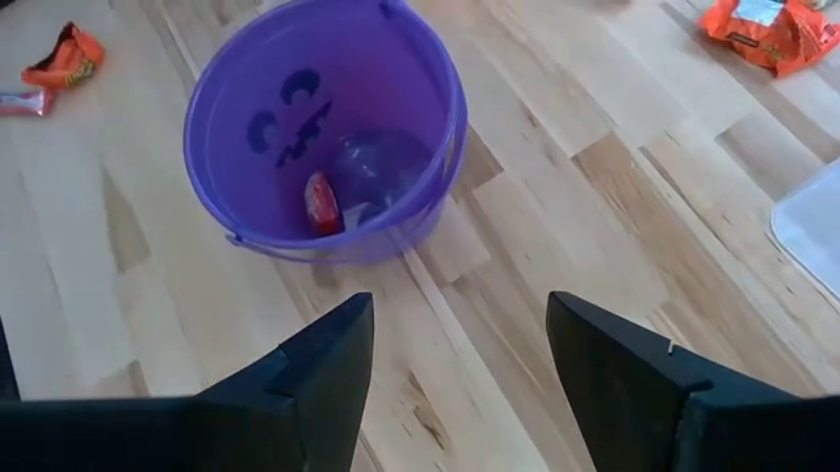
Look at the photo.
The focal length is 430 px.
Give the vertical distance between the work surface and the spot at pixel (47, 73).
19 mm.

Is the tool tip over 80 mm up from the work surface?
Yes.

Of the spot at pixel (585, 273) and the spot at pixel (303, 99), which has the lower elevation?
The spot at pixel (585, 273).

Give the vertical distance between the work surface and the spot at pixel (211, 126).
102 mm.

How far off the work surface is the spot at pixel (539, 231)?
0 mm.

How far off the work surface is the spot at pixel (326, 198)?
18 mm.

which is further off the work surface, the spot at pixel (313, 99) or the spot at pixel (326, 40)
The spot at pixel (326, 40).

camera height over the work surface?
296 mm.

